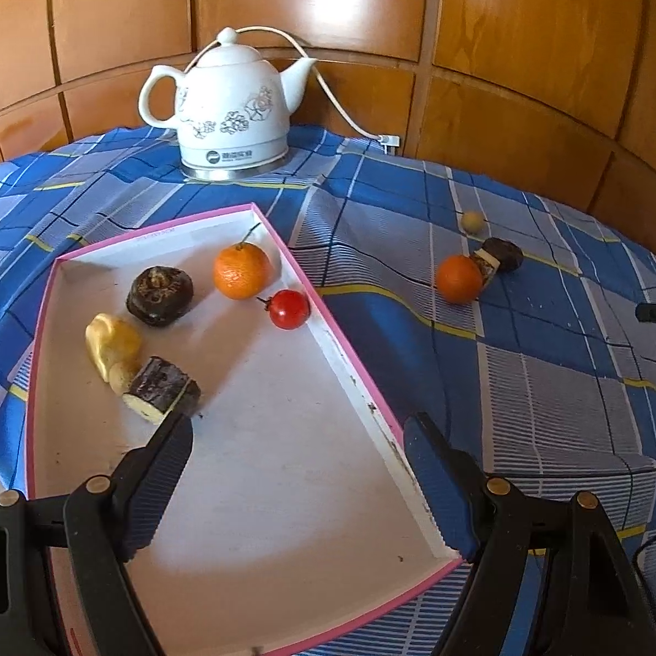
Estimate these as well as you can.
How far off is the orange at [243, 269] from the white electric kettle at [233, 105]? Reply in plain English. Just about 23.7 cm.
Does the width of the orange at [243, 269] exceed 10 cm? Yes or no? No.
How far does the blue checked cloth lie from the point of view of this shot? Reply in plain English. Around 20.8 cm.
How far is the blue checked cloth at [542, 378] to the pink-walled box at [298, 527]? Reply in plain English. Looks like 20.7 cm.
